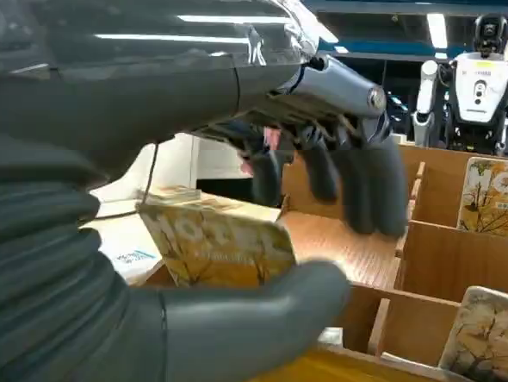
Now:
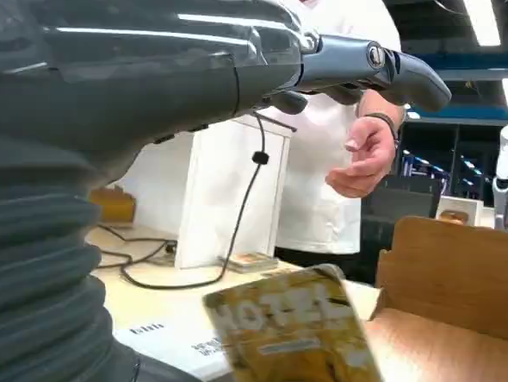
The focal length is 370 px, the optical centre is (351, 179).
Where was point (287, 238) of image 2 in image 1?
[209, 173]
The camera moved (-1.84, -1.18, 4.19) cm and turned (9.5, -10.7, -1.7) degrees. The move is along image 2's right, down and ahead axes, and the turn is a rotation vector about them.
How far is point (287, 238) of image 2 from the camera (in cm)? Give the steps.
Same point in image 1: (209, 173)
Lens distortion: small
Without the rotation = (209, 173) rotated by (-9.5, 10.7, 1.7) degrees = (282, 231)
Shift in y = 231 - 238 = -7 px, too small to triangulate
Depth ≈ 81.8 cm
